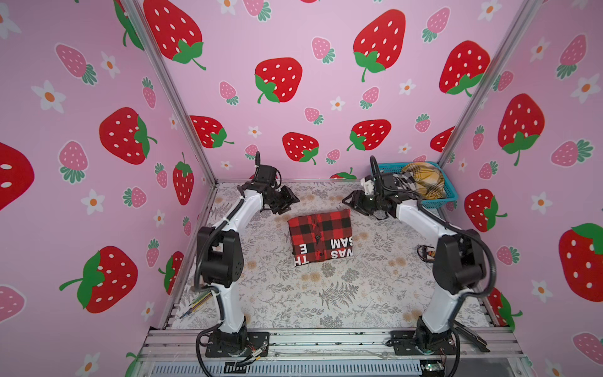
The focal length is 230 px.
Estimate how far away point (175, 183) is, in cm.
93.2
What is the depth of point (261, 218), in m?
1.08
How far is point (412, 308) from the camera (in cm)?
82.9
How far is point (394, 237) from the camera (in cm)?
102.0
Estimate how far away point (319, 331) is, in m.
0.78
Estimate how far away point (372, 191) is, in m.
0.86
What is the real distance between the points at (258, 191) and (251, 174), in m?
0.61
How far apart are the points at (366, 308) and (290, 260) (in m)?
0.34
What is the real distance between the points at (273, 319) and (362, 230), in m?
0.52
